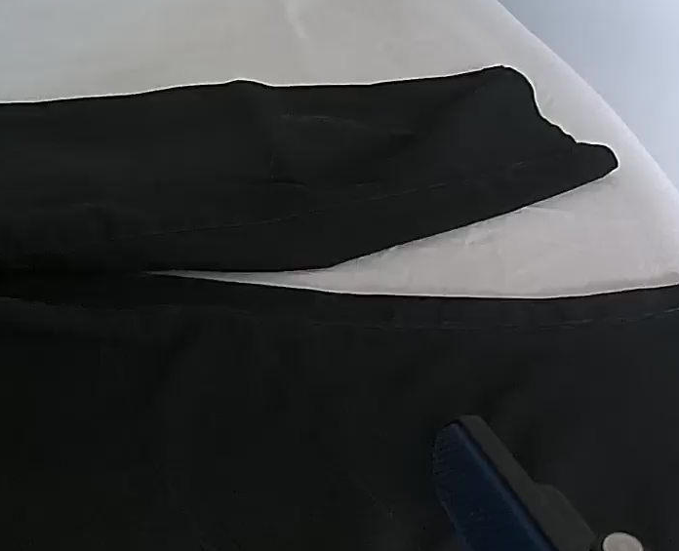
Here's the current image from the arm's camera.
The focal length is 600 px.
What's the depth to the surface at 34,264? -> ~30.4 cm
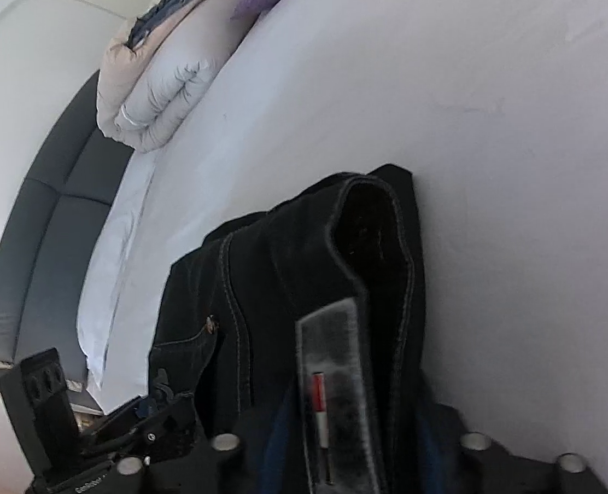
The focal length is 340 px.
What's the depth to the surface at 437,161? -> ~13.5 cm
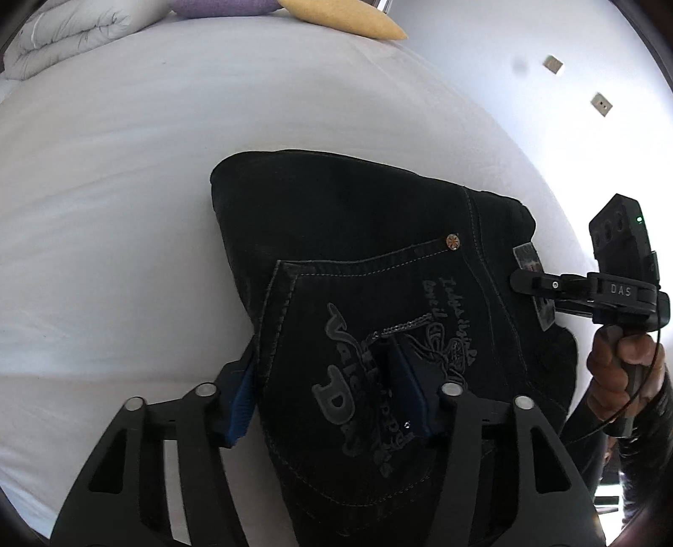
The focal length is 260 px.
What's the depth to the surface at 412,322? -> ~13.3 cm
